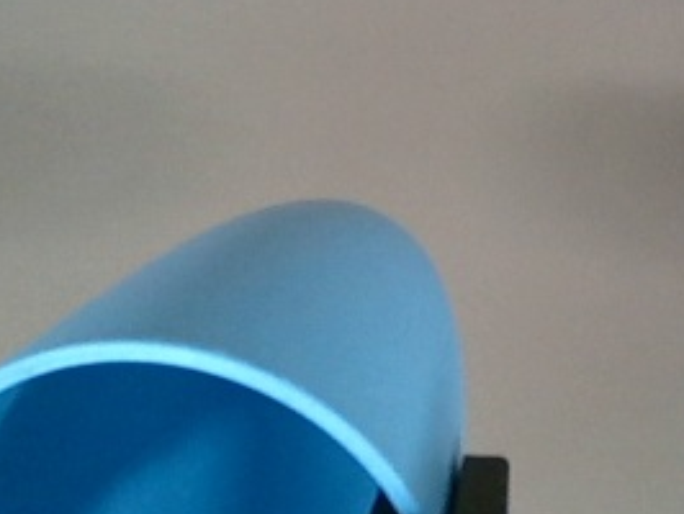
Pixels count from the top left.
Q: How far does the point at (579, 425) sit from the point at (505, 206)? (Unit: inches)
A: 5.1
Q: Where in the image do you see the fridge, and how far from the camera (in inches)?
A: Not in frame.
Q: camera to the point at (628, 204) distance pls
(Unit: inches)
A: 17.2
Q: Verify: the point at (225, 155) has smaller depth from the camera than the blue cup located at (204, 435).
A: No.
